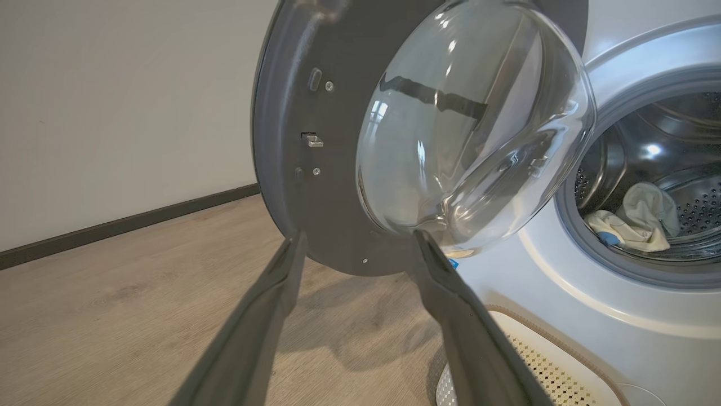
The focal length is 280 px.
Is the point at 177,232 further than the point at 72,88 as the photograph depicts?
Yes

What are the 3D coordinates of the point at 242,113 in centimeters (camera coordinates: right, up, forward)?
(-33.3, 24.2, 78.0)

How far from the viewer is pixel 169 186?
75.3 cm

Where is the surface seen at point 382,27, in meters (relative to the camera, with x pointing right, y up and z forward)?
(0.017, 0.127, 0.202)

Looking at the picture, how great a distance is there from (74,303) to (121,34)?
56.4cm

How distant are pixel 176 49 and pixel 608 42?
792 millimetres

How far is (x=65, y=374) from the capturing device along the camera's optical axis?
0.448m

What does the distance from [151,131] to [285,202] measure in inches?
24.40

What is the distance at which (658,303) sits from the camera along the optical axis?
0.427 metres

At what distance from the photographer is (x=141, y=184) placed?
0.699 m

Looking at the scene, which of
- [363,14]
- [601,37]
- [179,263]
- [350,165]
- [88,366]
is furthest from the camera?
[179,263]

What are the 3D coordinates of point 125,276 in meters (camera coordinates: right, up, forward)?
(-0.558, -0.186, 0.638)

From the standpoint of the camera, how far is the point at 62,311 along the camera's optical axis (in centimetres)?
53.5

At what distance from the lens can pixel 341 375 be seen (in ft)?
1.786

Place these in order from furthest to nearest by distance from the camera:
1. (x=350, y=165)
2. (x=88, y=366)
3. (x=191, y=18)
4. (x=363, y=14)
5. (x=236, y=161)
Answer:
(x=236, y=161) > (x=191, y=18) > (x=88, y=366) > (x=350, y=165) > (x=363, y=14)

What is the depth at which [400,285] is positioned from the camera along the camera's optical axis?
0.772m

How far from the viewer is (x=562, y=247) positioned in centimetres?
50.3

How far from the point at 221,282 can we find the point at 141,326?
177 millimetres

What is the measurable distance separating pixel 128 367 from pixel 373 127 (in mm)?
620

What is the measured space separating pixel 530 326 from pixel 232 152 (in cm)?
87.2

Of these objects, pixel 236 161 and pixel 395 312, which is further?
pixel 236 161

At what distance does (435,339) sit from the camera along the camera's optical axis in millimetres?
643

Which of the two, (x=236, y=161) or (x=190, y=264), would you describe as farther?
(x=236, y=161)
